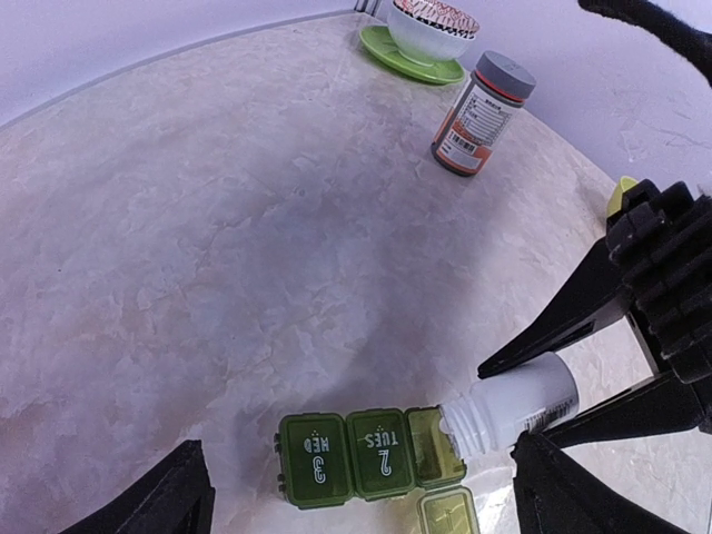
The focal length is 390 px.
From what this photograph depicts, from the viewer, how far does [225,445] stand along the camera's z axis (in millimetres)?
163

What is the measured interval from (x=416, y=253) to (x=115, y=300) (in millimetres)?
194

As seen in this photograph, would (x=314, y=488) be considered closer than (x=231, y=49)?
Yes

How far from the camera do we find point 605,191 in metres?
0.46

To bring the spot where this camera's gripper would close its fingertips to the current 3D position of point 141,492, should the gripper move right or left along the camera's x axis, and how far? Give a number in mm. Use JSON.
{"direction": "left", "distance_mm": 46}

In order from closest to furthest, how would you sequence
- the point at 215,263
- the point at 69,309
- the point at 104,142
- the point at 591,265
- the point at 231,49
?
1. the point at 591,265
2. the point at 69,309
3. the point at 215,263
4. the point at 104,142
5. the point at 231,49

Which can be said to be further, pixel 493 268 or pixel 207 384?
pixel 493 268

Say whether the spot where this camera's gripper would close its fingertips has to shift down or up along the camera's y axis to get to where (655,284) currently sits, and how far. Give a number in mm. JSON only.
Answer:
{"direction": "up", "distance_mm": 48}

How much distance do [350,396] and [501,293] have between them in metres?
0.14

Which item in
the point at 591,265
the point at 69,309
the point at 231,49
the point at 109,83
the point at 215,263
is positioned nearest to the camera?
the point at 591,265

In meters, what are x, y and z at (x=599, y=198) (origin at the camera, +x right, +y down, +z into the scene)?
(0.313, -0.089, 0.438)

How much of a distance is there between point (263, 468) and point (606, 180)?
0.57m

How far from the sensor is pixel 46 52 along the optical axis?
0.766 feet

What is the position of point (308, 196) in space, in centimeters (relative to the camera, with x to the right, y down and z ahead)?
(-3.4, -5.0, 27.0)

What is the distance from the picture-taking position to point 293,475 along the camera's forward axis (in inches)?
5.65

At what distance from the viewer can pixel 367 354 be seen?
0.21 metres

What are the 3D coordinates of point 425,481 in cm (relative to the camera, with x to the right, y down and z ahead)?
(3.1, 9.7, 15.9)

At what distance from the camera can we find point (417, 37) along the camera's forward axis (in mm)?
418

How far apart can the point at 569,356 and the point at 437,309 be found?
0.12 metres

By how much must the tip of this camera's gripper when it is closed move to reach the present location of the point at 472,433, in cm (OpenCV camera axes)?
(4.4, 1.4, 4.5)

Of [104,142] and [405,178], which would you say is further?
[405,178]

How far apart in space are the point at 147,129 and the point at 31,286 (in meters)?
0.15

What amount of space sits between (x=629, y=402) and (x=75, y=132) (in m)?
0.37

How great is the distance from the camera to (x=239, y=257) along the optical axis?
0.22 metres

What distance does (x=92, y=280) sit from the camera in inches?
7.21

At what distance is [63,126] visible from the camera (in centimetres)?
23.5

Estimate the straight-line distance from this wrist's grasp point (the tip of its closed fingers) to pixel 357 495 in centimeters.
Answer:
7.1
